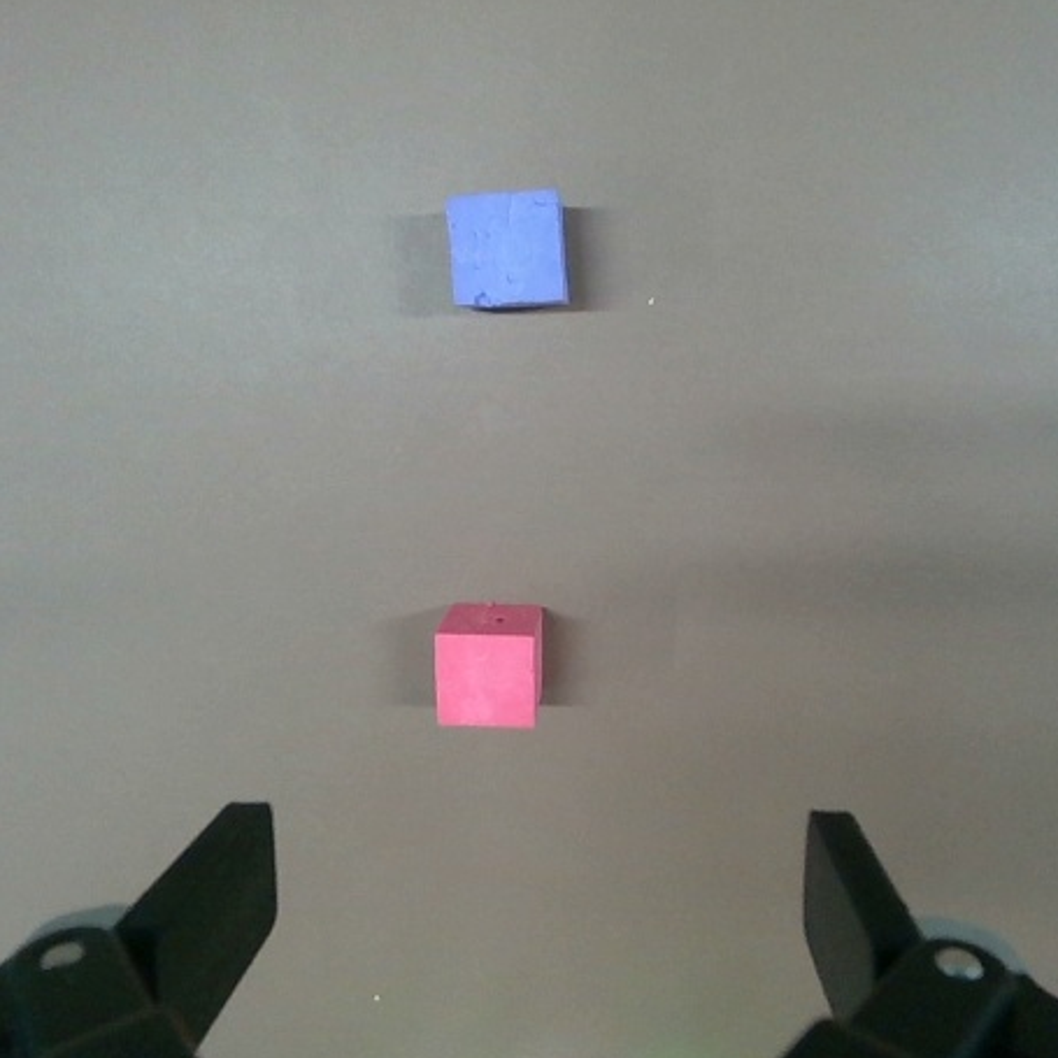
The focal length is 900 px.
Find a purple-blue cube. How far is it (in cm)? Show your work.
Location: (505, 233)
Opposite edges: (503, 194), (512, 308)
Apparent span = √((512 − 503)² + (308 − 194)²) = 114 px
Physical span ≈ 6.0 cm
Distance from the camera = focal length × physical span / apparent span = 900 × 6.0 / 114 = 47.4 cm
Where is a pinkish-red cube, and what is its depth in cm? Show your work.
Location: (489, 645)
Opposite edges: (489, 603), (489, 726)
Apparent span = 726 − 603 = 123 px
Physical span ≈ 7.9 cm
Distance from the camera = focal length × physical span / apparent span = 900 × 7.9 / 123 = 57.8 cm
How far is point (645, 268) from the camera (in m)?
0.550
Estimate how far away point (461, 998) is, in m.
0.659
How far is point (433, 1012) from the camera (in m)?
0.662
